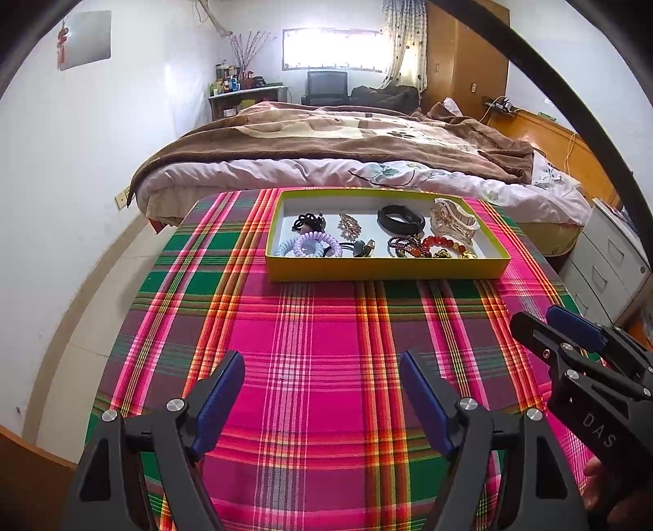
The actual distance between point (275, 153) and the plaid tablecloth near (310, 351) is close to 66.4 centimetres.
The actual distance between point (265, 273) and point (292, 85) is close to 283.3 centimetres.
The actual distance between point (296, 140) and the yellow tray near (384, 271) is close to 77.7 centimetres.
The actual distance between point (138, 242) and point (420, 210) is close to 150.7 centimetres.
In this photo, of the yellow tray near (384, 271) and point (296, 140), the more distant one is point (296, 140).
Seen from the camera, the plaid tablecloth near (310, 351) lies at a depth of 20.1 centimetres.
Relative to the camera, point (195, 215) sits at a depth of 35.9 centimetres.
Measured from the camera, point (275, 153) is 67.1 centimetres away.
